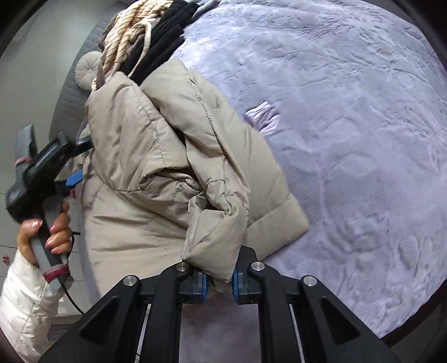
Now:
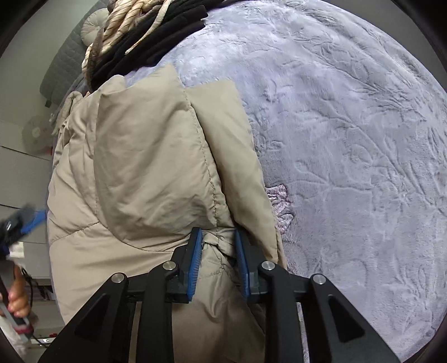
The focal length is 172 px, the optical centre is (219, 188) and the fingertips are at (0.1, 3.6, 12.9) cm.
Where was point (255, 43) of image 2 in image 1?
[224, 37]
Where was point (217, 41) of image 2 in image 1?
[197, 46]
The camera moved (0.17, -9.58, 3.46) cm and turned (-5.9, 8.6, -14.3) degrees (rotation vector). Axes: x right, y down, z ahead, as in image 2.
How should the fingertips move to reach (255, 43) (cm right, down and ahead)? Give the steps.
Same point in image 1: (224, 37)
Lens distortion: too large to triangulate
Depth ≈ 15.4 cm
Right of the camera ≈ 4.6 cm
Down from the camera ≈ -18.3 cm
Offset = (right, down, depth) − fingertips = (4.6, -18.3, 15.4) − (0.1, 3.6, 12.9) = (4.5, -21.9, 2.5) cm
Would the fingertips close on that exact spot? no
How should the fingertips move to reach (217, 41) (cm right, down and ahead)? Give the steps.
Same point in image 1: (197, 46)
Lens distortion: too large to triangulate
Depth ≈ 17.6 cm
Right of the camera ≈ -0.3 cm
Down from the camera ≈ -20.9 cm
Offset = (right, down, depth) − fingertips = (-0.3, -20.9, 17.6) − (0.1, 3.6, 12.9) = (-0.4, -24.5, 4.7) cm
Would the fingertips close on that exact spot? no
